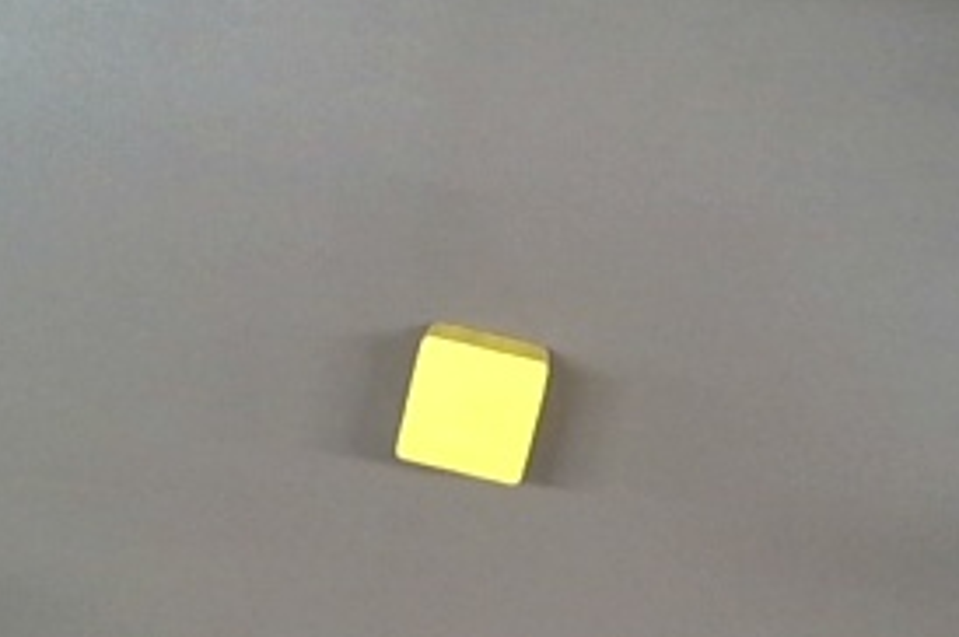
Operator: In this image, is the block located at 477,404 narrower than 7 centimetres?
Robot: yep
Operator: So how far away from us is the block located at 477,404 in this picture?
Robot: 51.7 centimetres
